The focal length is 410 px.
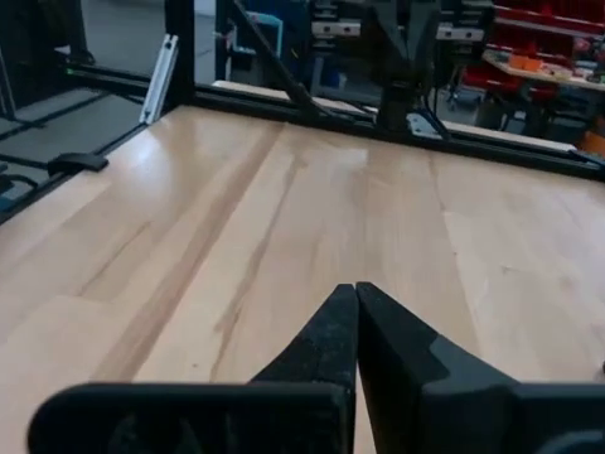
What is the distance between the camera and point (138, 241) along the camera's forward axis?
0.37 meters

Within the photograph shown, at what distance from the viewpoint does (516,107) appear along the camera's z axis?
2571 millimetres

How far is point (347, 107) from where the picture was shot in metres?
0.72

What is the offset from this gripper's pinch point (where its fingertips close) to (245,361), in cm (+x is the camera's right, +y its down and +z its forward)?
(-5.1, 7.1, 16.5)

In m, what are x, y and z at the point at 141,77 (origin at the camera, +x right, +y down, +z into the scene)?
(-0.277, -0.258, 0.707)

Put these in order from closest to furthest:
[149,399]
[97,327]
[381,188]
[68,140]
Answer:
[149,399] < [97,327] < [381,188] < [68,140]

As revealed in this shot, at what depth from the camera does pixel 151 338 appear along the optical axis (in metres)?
0.28

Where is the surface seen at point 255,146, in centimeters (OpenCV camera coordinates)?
(-6.6, -11.3, 57.9)

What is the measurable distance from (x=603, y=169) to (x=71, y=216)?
746 millimetres

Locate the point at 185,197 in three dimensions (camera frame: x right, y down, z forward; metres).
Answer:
(-0.124, -0.032, 0.439)

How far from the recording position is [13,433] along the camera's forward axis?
21.7 cm

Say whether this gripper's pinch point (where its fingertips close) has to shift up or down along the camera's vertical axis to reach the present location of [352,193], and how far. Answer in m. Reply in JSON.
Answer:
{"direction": "up", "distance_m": 0.059}

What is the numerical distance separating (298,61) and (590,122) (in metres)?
1.88

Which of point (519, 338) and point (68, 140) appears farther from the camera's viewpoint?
point (68, 140)

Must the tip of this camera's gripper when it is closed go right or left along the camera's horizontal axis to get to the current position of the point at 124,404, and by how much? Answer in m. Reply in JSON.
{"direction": "left", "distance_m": 0.028}

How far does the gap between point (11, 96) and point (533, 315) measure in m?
2.91

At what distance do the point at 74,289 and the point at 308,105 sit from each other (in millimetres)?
464

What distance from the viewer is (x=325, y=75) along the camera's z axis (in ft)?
8.59

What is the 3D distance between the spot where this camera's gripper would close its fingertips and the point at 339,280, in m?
0.25

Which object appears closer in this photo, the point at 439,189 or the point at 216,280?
the point at 216,280

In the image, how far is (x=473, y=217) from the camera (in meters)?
0.49

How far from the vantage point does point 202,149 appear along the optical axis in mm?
548

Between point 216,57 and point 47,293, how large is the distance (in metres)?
2.42

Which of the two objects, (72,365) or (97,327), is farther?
(97,327)

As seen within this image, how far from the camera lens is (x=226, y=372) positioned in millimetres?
264

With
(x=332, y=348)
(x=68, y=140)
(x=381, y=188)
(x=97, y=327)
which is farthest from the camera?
(x=68, y=140)

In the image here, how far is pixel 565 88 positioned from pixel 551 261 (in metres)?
2.83
